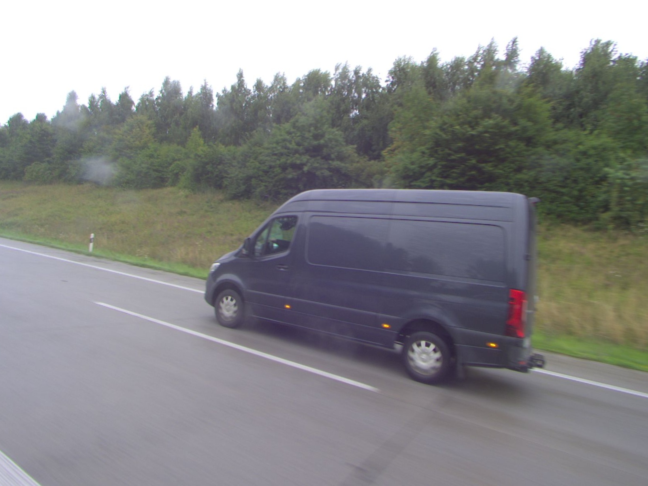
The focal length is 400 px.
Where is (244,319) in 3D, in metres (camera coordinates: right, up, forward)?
(-1.65, -1.54, 8.23)

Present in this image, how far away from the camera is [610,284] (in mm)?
14132

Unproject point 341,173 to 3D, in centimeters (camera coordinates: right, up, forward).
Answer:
(128, 482, 2910)

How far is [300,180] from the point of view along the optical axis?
3052 cm

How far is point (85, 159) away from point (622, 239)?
4997 centimetres

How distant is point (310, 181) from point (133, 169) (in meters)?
22.8

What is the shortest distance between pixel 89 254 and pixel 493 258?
66.7ft

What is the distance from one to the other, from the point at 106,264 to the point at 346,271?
45.2 feet

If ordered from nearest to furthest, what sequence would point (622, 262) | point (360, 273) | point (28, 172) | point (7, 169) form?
point (360, 273)
point (622, 262)
point (28, 172)
point (7, 169)

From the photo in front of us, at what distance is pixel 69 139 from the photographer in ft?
166

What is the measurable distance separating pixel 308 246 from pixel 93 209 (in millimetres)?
34189

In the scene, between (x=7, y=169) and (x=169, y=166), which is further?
(x=7, y=169)

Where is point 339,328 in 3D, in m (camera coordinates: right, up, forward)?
(0.25, -1.27, 6.09)

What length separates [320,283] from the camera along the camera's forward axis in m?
6.32

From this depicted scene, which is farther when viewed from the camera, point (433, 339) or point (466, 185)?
point (466, 185)

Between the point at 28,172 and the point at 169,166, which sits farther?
the point at 28,172

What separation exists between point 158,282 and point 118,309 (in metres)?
5.38

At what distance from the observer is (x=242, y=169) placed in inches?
1244

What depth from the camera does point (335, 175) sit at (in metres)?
29.2

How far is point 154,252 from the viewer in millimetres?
22079

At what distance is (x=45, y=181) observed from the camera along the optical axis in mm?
50347

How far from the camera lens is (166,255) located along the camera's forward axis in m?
22.3

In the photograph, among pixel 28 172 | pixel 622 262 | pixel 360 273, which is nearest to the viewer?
pixel 360 273
